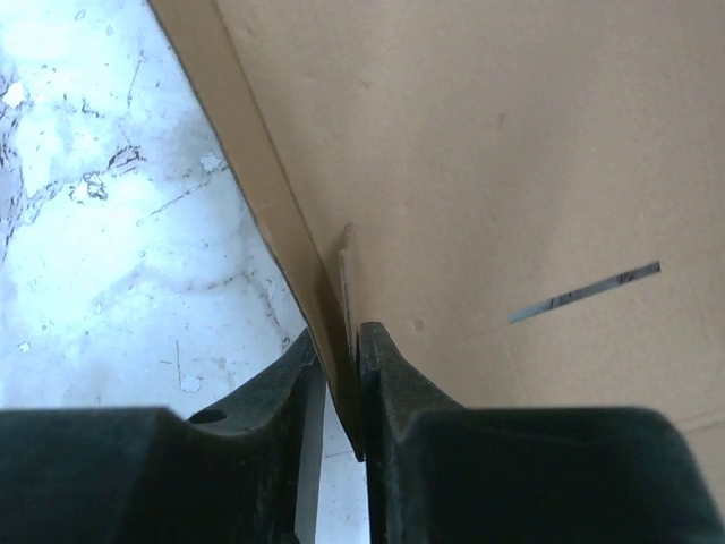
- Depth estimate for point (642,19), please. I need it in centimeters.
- 15.6 cm
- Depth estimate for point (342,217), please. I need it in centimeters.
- 16.3 cm
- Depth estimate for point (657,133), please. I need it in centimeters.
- 16.1 cm
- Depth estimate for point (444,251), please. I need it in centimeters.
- 16.6 cm
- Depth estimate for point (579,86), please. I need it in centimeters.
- 15.8 cm
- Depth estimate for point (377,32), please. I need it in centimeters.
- 15.3 cm
